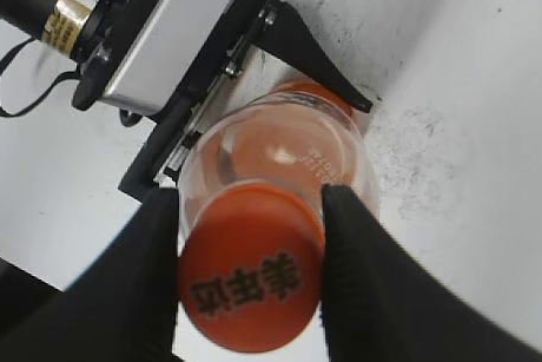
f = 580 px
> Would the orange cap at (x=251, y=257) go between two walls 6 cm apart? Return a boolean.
true
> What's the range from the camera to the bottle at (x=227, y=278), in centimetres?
Looking through the camera, the bottle at (x=227, y=278) is about 10.7 cm away.
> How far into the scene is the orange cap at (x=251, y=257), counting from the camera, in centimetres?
From the viewpoint of this photo, the orange cap at (x=251, y=257) is 10.7 cm away.
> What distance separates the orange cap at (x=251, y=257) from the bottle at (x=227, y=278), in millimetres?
Going straight from the orange cap at (x=251, y=257) to the bottle at (x=227, y=278) covers 6 mm.
